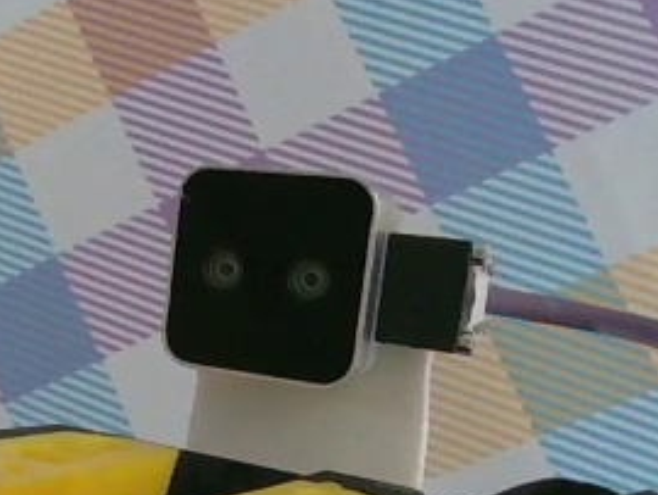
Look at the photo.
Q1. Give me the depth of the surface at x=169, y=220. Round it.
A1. Approximately 28 in.

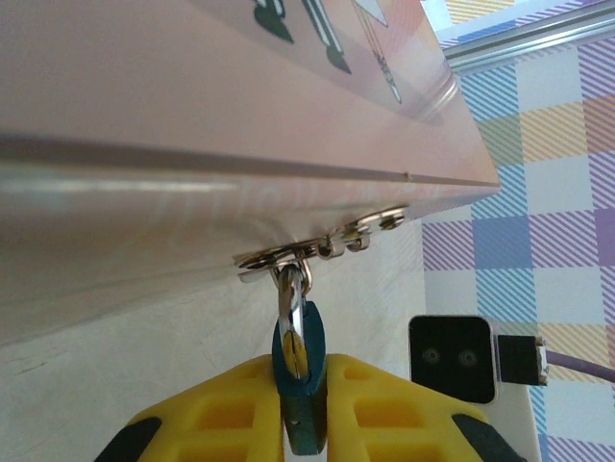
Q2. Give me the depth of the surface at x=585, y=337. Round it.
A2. Approximately 23 in.

